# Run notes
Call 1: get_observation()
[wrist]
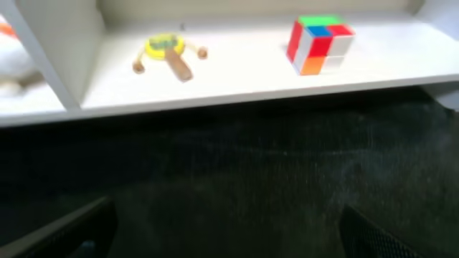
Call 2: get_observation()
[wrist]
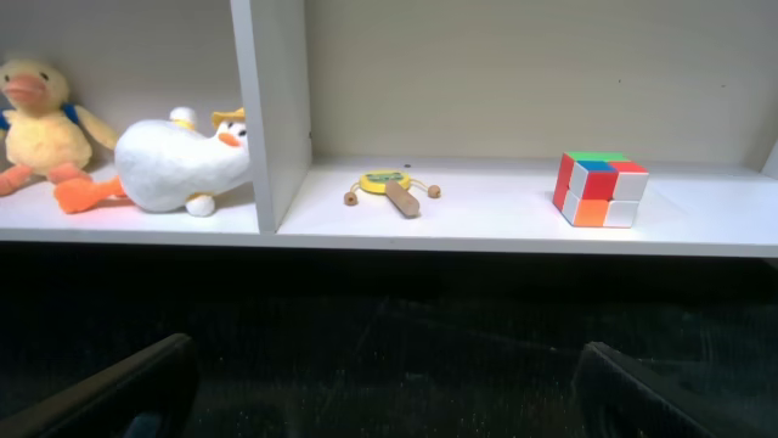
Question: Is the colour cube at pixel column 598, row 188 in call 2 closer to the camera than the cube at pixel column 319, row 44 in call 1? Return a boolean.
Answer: False

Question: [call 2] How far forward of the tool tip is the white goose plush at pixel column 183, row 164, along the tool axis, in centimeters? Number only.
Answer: 22.5

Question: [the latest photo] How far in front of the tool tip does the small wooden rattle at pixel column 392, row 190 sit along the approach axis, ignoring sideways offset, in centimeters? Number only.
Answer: 27.3

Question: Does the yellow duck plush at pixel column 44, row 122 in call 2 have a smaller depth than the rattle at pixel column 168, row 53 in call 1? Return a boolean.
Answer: False

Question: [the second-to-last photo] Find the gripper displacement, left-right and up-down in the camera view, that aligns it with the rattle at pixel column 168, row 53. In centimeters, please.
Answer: left by 7.9, then up by 2.1

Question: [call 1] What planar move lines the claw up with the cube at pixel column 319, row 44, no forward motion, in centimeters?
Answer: right by 9.6, then up by 3.6

